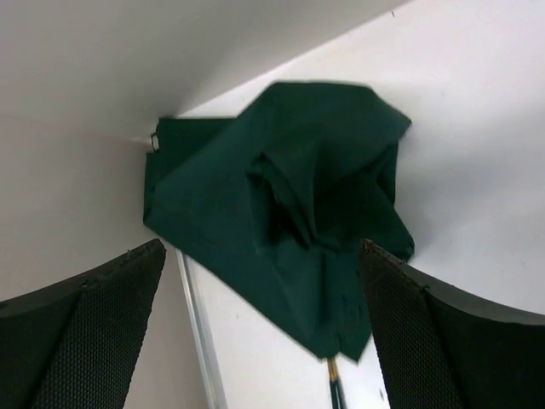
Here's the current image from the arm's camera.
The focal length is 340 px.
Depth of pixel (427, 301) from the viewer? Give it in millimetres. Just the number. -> 84
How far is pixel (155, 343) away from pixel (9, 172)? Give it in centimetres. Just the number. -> 27.6
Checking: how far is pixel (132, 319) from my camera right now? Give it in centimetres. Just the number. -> 11.9
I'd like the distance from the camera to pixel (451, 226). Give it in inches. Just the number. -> 12.9
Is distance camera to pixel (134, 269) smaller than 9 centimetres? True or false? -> false
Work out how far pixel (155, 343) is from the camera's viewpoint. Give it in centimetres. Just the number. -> 45.8
